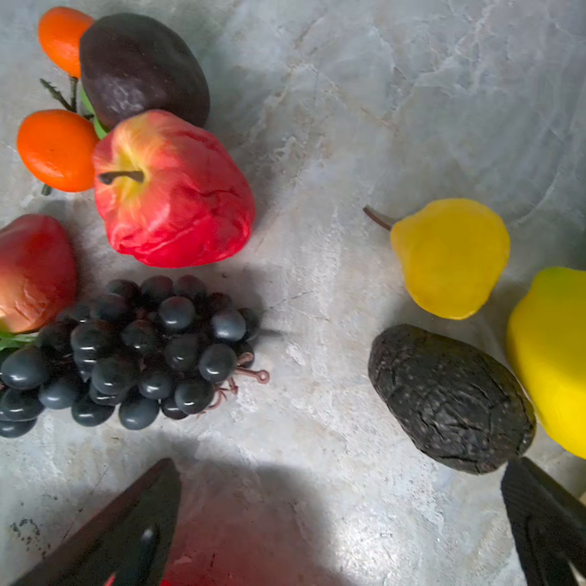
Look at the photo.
Query: Which side of the red apple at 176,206 needs a block so the dark round fruit at 26,365 can't slide sideways into it, right or left, from the camera's view?
Result: left
Query: If the dark avocado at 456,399 were shoved sideways into the red apple, which side of the dark avocado would take the hit, left or right, as the camera sees it?
Result: left
Query: Suppose I rotate this shot 90° counterclockwise to make it portrait. Will the dark avocado sit higher or lower in the frame than the dark round fruit at 26,365?
Result: higher
